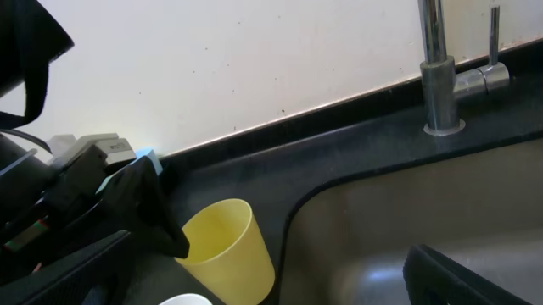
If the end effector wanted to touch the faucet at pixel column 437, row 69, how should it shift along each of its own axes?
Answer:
19.0 cm to the right; 1.2 cm up; 26.7 cm forward
